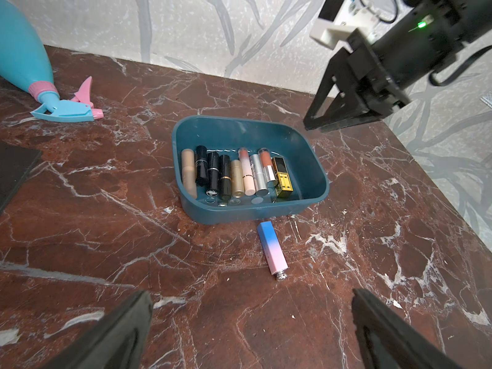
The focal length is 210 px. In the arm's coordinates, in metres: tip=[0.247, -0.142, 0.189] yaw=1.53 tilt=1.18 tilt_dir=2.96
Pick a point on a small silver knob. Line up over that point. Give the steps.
Small silver knob: at (281, 277)
Spot straight below the gripper: (195, 337)
Error right in the image ≈ 0.106 m
Error up in the image ≈ 0.067 m
Image right, in the arm's axes = (cos(yaw), sin(yaw)) = (cos(1.53), sin(1.53)) = (0.041, 0.999)
Image up, in the arm's axes = (-sin(yaw), cos(yaw)) = (-0.999, 0.041)
Move = error right * image right + error up * image up = 0.106 * (0.041, 0.999) + 0.067 * (-0.999, 0.041) = (-0.063, 0.109) m
Target = tip + move = (0.247, -0.142) + (-0.063, 0.109) = (0.184, -0.033) m
Length of the move = sqrt((-0.063)^2 + 0.109^2) = 0.126 m
Lined up before moving (within 0.02 m)? 0.126 >= 0.02, so no
